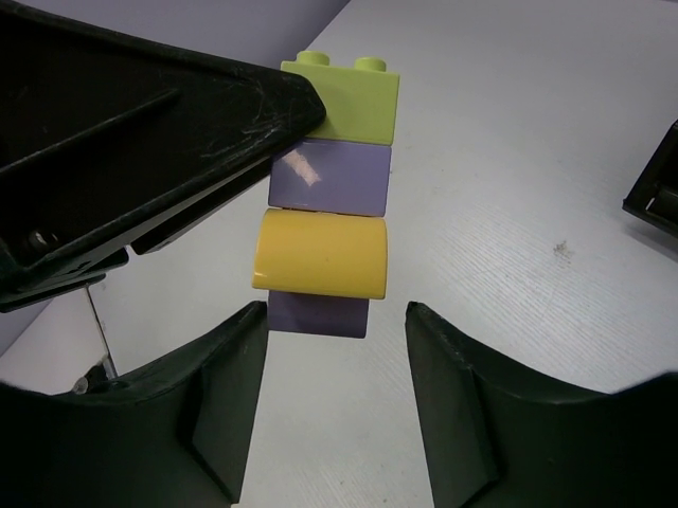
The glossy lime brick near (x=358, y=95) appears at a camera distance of 112 mm.
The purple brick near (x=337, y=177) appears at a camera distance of 112 mm.
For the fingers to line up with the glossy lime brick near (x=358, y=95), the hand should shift 6 mm to the right.
